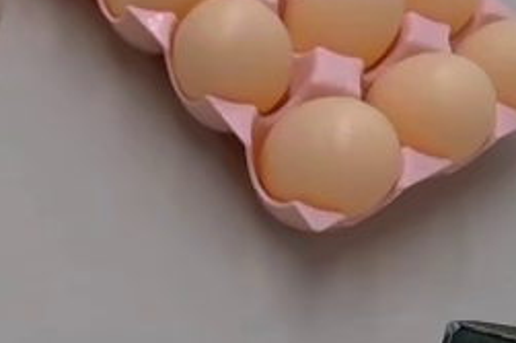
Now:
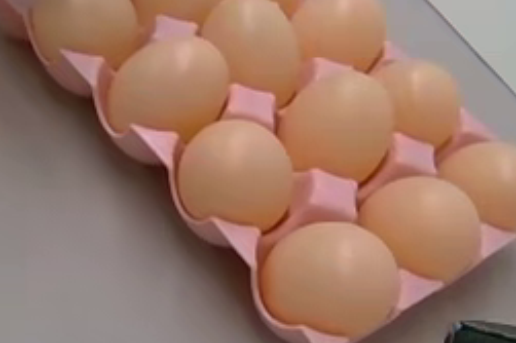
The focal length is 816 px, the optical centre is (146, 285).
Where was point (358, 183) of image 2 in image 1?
[367, 64]
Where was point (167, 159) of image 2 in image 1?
[164, 40]
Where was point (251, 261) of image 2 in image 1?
[247, 139]
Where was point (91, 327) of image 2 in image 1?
[88, 211]
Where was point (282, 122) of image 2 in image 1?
[288, 3]
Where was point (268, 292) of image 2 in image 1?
[265, 171]
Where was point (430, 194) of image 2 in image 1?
[442, 70]
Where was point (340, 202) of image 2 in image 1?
[343, 79]
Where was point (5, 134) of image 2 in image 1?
[9, 27]
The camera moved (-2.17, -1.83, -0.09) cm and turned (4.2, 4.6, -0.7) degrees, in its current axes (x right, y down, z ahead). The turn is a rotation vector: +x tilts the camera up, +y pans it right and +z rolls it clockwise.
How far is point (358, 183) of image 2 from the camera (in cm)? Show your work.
In image 1: (367, 64)
Lens distortion: small
With the camera's turn undone = (367, 64) rotated by (-4.2, -4.6, 0.7) degrees = (297, 133)
Shift in x = 297 - 358 = -61 px
Pixels from centre = 297 - 146 = 151 px
Depth = (focal length * move right - pixels from centre * move ahead) / shift = (816 * (-2.17) - 151 * (-0.09)) / (-61) = (-1770.72 - (-13.59)) / (-61) = -1757.13 / (-61) = 28.8 cm
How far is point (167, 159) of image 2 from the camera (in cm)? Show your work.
In image 1: (164, 40)
Lens distortion: small
With the camera's turn undone = (164, 40) rotated by (-4.2, -4.6, 0.7) degrees = (101, 104)
Shift in x = 101 - 167 = -66 px
Pixels from centre = 101 - 146 = -45 px
Depth = (focal length * move right - pixels from centre * move ahead) / shift = (816 * (-2.17) - (-45) * (-0.09)) / (-66) = (-1770.72 - 4.05) / (-66) = -1774.77 / (-66) = 26.9 cm
